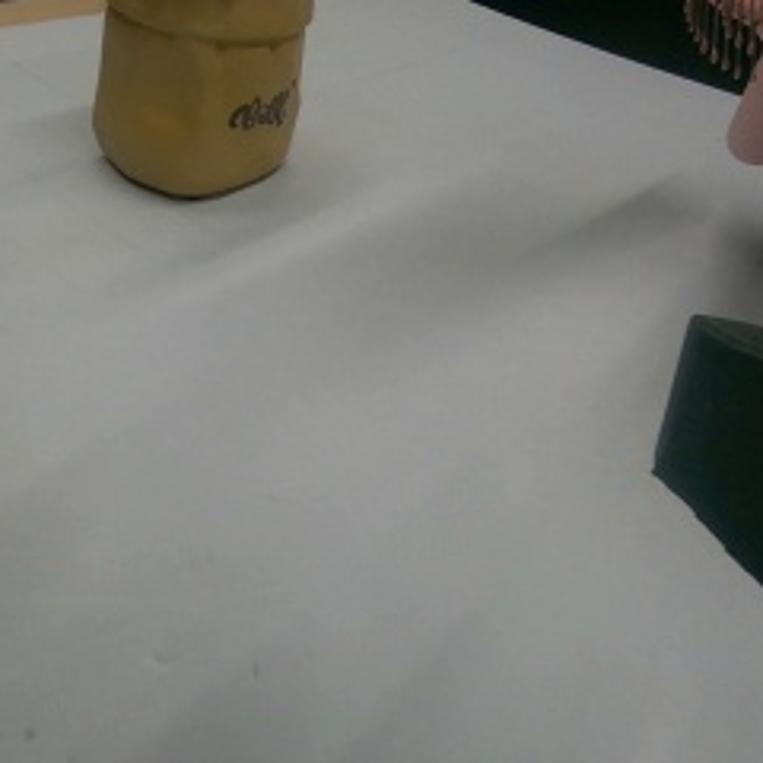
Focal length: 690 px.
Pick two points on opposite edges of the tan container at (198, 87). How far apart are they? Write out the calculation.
Actual size ≈ 8.0 cm
Edges: (96, 100), (300, 100)
Size in the image = 300 - 96 = 204 px
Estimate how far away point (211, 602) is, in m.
0.15
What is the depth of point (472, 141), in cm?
36.0
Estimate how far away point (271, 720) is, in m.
0.13
